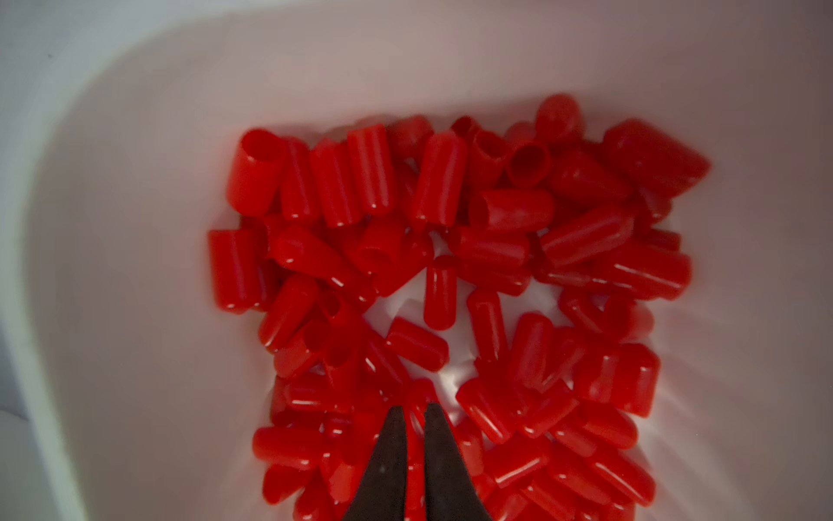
(1) What is the current distance between the fingertips and the red sleeve located at (x=421, y=393)? Reply in plain English.
Solution: 1.4 cm from the fingertips.
